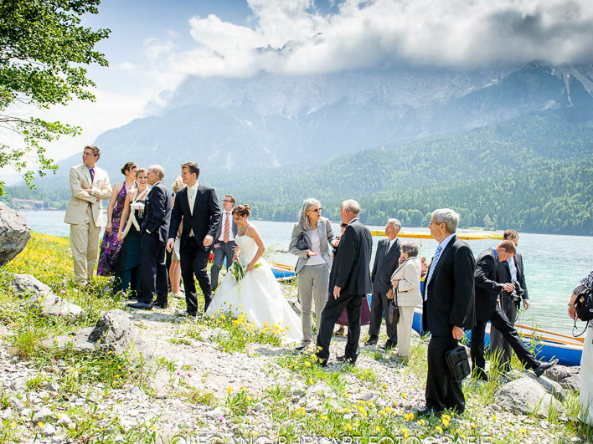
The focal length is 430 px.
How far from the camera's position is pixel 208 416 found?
3954 millimetres

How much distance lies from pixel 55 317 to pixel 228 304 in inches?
98.2

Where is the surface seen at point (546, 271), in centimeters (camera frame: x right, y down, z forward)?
(2527, 500, 4248)

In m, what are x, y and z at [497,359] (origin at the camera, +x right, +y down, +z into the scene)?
(3.24, 2.21, 6.80)

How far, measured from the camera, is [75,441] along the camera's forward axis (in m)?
3.30

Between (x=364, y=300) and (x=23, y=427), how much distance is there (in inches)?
228

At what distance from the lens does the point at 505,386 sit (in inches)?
218

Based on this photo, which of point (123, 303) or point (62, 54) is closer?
point (123, 303)

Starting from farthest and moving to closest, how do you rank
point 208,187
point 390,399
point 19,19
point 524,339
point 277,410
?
1. point 19,19
2. point 524,339
3. point 208,187
4. point 390,399
5. point 277,410

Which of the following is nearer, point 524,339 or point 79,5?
point 524,339

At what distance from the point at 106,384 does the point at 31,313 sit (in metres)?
2.04

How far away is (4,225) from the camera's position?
751 cm

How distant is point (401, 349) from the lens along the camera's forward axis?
7.10m

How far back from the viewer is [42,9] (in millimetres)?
12243

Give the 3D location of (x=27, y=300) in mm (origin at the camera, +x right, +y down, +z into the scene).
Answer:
(-3621, 1066, 6074)

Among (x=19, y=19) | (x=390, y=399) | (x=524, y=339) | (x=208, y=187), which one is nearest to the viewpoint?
(x=390, y=399)

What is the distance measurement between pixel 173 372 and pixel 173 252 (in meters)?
4.54

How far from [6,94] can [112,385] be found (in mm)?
10969

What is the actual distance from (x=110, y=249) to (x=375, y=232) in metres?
9.38

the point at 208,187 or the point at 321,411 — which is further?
the point at 208,187

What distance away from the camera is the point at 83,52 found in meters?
13.3

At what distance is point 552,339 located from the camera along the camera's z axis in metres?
9.47

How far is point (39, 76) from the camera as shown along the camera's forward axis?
1229 centimetres
